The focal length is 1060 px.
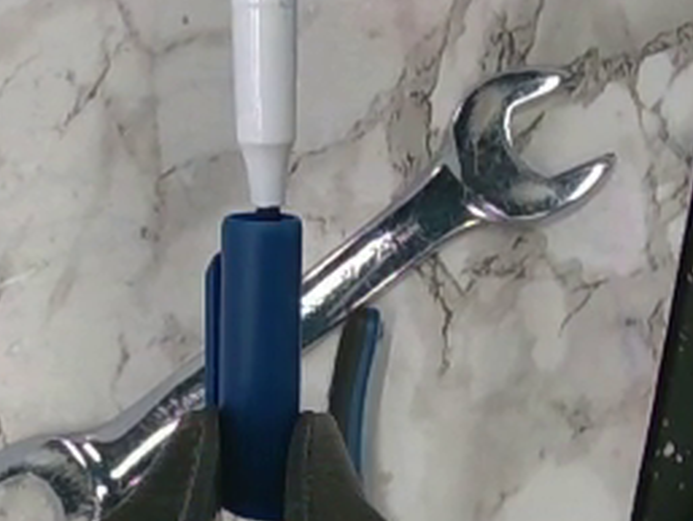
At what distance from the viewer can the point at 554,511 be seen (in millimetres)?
301

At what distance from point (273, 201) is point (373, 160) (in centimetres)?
19.1

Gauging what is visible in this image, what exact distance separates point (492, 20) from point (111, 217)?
13.5cm

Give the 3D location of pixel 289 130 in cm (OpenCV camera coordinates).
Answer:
(-0.8, -1.7, 14.0)

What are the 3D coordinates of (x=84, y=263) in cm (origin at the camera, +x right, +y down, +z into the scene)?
(-8.3, 0.1, 33.2)

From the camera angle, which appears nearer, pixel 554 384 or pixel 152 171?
pixel 554 384

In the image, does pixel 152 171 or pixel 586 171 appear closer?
pixel 586 171

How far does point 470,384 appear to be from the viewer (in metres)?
0.311

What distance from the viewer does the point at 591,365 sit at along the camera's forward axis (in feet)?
1.013

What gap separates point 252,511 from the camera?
137mm

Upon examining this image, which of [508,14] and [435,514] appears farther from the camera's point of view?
[508,14]

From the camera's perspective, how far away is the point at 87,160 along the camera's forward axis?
1.113ft

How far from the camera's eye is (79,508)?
12.14 inches

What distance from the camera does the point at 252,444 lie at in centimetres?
13.9

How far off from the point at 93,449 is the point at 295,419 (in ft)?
0.618

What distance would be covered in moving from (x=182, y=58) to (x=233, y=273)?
21.9 centimetres

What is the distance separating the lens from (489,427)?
1.011ft

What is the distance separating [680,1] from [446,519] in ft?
0.566

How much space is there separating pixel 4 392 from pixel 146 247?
64 millimetres

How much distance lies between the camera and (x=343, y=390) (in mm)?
299

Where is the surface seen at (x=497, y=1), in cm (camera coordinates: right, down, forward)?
(4.7, -8.1, 33.6)
